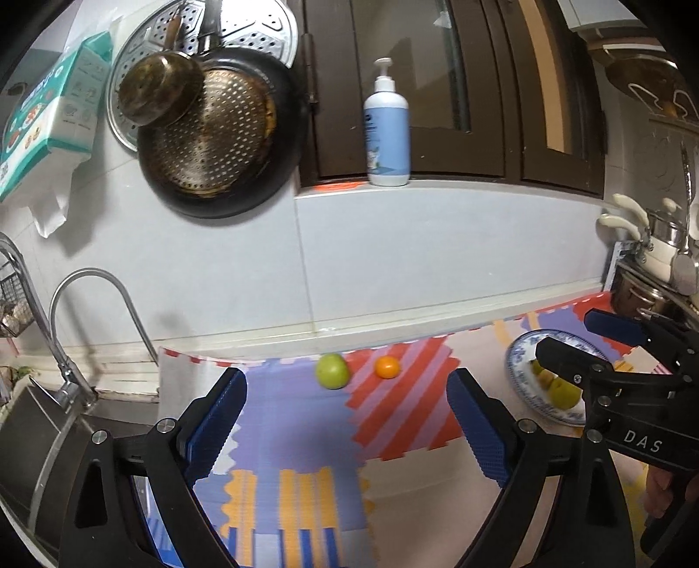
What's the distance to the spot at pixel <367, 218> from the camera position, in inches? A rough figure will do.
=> 13 in
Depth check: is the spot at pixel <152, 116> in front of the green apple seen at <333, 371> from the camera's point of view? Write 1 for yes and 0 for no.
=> 1
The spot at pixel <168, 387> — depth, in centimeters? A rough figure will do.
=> 28 cm
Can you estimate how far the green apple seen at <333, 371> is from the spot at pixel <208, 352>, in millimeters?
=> 207 mm
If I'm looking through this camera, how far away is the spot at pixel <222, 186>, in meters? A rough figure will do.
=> 0.26 m
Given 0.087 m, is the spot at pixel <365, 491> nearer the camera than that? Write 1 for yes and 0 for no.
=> 0
